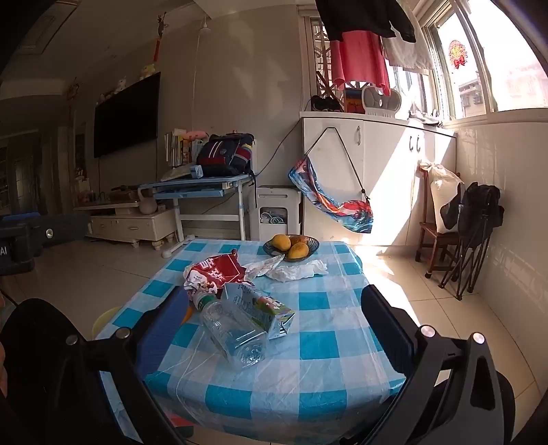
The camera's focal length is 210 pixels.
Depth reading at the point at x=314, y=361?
about 237 mm
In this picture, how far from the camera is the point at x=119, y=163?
about 1856 mm
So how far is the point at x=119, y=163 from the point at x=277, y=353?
about 2575 mm
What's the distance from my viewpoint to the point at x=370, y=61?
about 965 mm
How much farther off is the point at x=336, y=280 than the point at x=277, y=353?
about 173 mm
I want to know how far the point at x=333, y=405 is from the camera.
about 170 mm
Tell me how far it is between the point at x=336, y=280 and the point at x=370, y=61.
about 1453 mm
